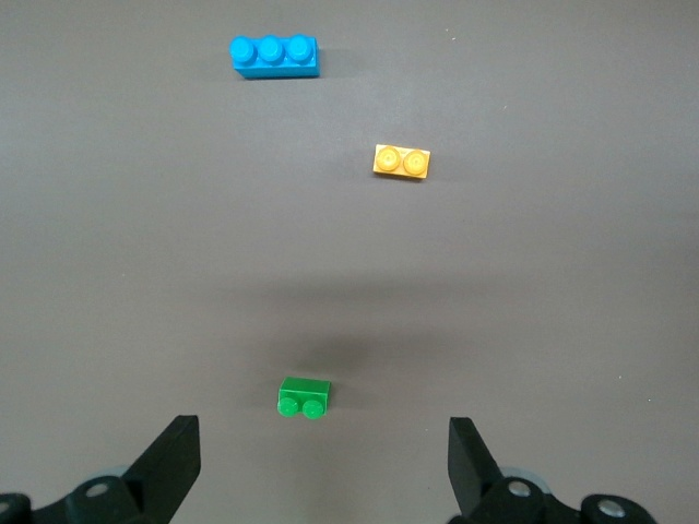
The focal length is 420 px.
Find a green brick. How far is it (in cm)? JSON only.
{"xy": [304, 396], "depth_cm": 54.6}
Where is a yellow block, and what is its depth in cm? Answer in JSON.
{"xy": [401, 163], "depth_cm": 48.3}
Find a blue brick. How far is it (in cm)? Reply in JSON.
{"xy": [274, 56], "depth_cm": 46.2}
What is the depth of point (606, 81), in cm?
49.7
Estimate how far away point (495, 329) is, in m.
0.557
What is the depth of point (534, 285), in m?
0.545
